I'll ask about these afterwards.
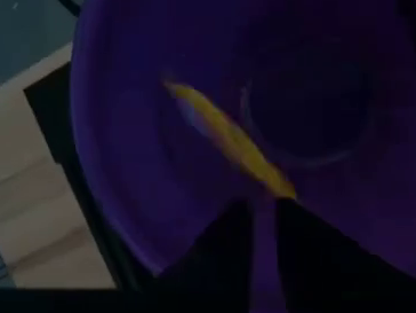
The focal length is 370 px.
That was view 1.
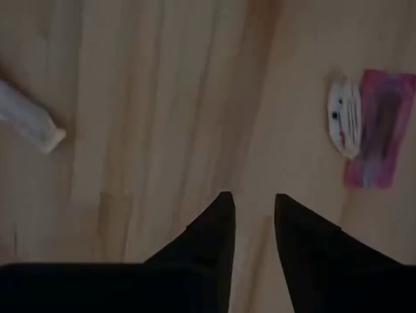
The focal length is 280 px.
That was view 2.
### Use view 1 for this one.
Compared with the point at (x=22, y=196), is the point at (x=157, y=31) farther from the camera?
no

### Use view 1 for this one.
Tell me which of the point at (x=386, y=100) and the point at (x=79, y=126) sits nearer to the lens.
Going with the point at (x=79, y=126).

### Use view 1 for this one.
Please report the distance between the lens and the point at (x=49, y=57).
Roughly 11.8 inches.

